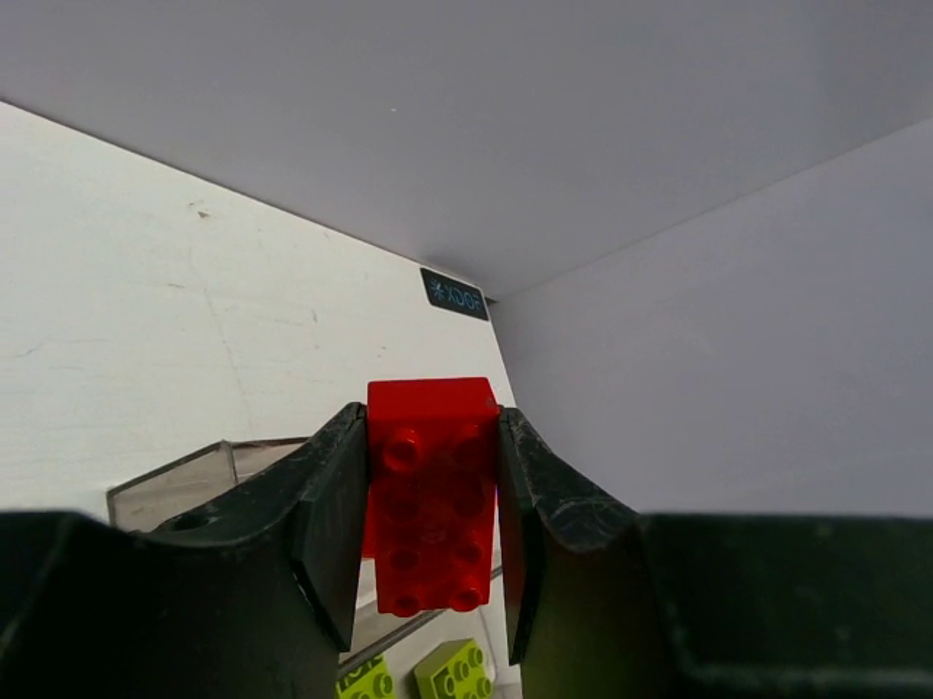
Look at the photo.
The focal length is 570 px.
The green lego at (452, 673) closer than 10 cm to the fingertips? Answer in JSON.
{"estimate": false}
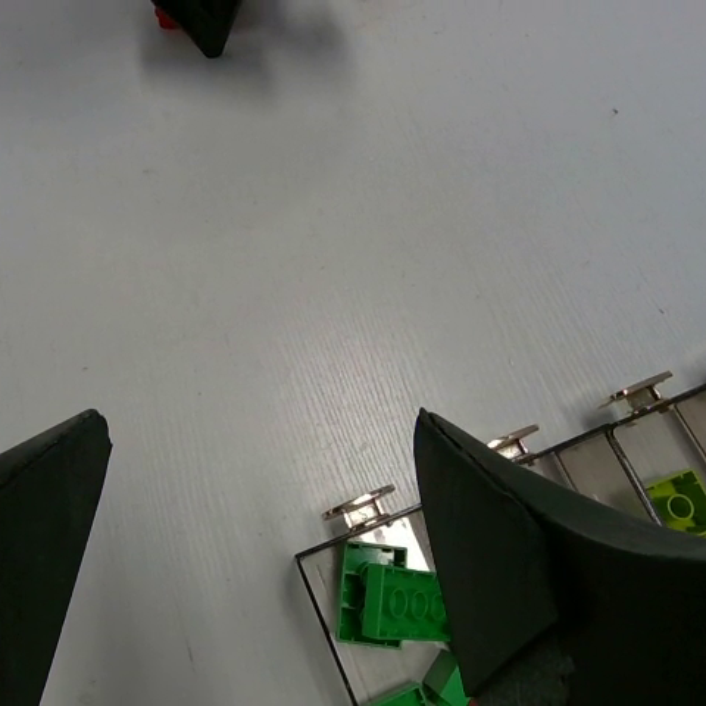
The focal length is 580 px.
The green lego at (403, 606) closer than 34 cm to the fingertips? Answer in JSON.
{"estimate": true}
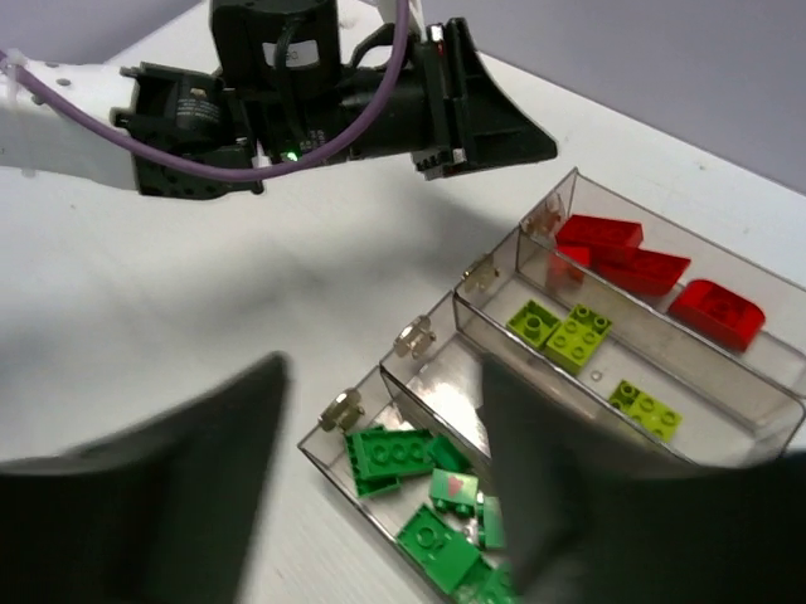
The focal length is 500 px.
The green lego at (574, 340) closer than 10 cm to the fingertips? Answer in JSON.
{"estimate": false}
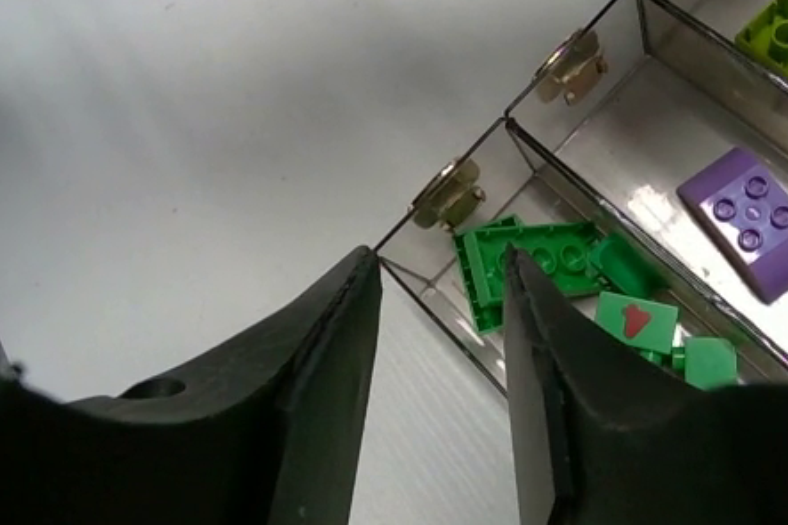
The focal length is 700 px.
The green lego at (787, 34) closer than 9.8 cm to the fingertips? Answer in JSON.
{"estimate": false}
